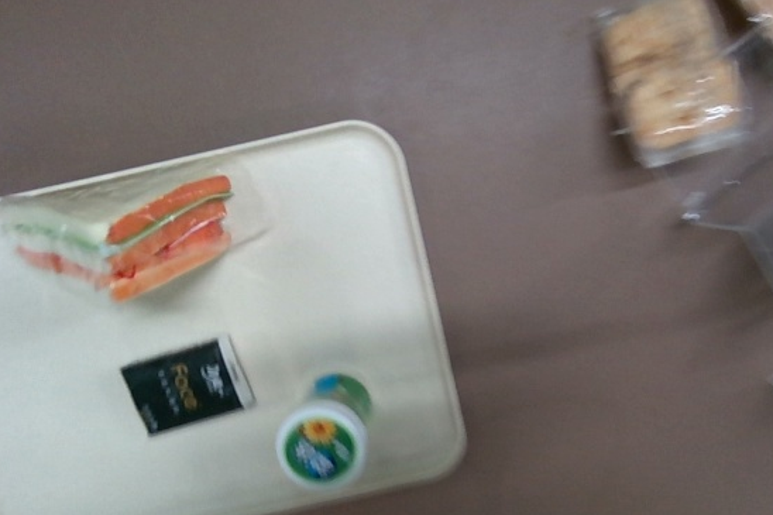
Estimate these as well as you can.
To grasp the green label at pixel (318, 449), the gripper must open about 42 mm.
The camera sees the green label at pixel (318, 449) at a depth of 334 mm.
